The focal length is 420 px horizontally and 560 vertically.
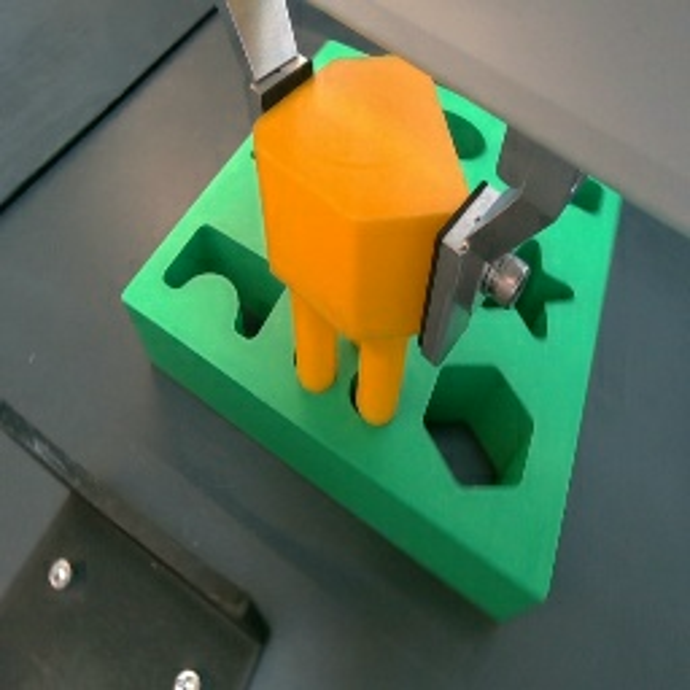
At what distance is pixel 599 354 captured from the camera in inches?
11.10

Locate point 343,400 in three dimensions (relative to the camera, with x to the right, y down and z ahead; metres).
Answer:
(0.003, 0.020, 0.203)

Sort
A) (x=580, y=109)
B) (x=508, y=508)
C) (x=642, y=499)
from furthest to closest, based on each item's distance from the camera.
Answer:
(x=642, y=499) > (x=508, y=508) > (x=580, y=109)

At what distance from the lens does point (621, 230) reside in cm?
33.3

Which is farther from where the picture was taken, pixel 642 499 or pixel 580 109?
pixel 642 499

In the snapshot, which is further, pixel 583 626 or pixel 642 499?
pixel 642 499

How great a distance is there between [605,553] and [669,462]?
68 mm

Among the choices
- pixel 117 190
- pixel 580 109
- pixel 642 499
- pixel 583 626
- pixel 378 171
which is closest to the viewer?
pixel 580 109

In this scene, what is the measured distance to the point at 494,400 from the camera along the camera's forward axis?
0.224m

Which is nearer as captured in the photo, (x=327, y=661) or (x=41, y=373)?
(x=327, y=661)

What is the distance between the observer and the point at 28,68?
1.072 feet

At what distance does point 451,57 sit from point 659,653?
247 mm

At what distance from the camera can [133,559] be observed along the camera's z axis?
213 millimetres

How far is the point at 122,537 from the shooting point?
0.714ft

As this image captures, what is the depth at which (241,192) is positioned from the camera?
0.259 meters

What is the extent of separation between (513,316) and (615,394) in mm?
100

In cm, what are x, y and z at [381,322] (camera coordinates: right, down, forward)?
(1.4, -0.5, 13.2)

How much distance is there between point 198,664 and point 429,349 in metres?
0.159

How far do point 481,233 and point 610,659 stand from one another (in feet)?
0.652

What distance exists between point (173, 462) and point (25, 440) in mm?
79

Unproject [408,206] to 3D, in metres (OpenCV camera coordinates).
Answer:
(0.019, -0.028, 0.112)

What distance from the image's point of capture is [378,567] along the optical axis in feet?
0.721

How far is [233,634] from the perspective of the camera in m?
0.201
